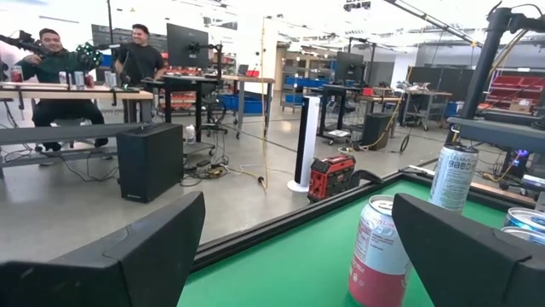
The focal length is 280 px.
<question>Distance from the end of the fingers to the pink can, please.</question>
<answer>211 millimeters</answer>
